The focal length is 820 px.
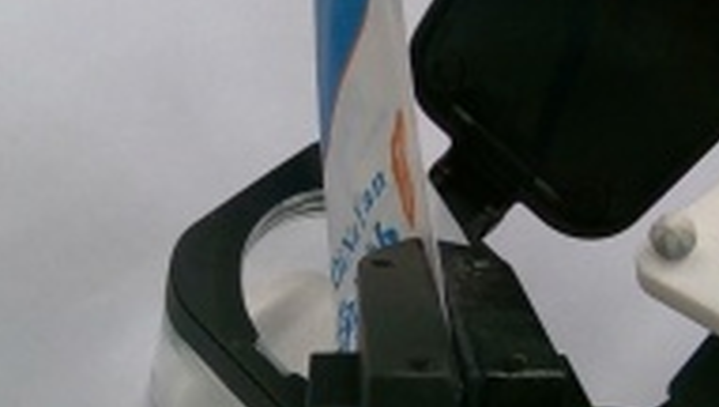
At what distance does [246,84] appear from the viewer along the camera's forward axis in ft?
1.087

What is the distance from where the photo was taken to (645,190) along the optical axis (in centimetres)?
19.6

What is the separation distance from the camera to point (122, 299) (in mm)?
264

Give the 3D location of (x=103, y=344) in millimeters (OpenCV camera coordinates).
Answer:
(-81, 45, 253)

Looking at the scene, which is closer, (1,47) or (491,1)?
(491,1)

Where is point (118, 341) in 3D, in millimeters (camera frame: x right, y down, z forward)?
(-77, 44, 256)

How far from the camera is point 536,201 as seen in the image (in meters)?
0.213

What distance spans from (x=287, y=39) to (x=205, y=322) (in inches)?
7.75

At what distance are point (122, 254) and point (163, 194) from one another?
0.029 m

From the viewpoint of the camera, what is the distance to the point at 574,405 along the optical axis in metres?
0.085

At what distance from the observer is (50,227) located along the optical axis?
10.68 inches

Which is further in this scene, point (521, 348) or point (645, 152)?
point (645, 152)

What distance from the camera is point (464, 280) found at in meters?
0.111

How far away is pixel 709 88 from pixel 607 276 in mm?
160

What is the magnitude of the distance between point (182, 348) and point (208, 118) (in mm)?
142

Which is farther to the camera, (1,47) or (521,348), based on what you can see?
(1,47)

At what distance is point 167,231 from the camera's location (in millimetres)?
283
